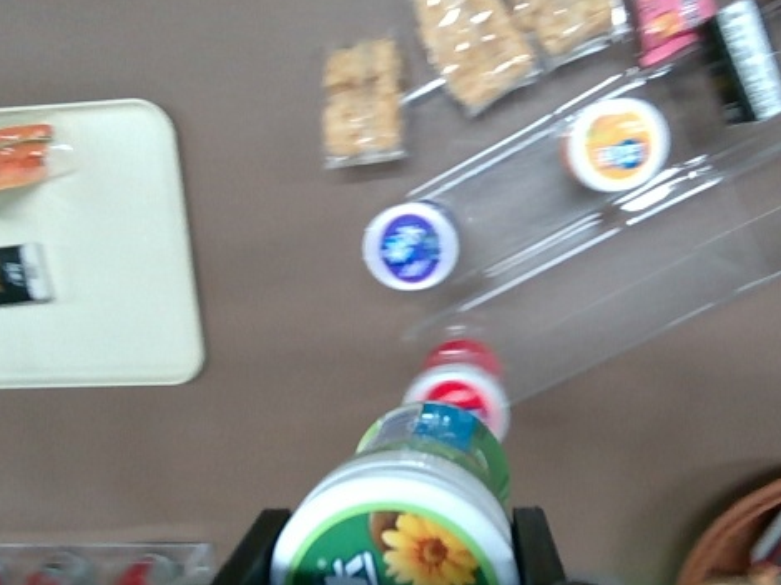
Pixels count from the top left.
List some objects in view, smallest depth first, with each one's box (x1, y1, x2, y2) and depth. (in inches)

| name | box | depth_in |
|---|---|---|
| white round container | [404, 364, 510, 440] | 14.2 |
| white round container | [563, 98, 670, 193] | 15.2 |
| white round container | [362, 201, 460, 291] | 16.0 |
| packaged cracker | [322, 38, 405, 168] | 20.1 |

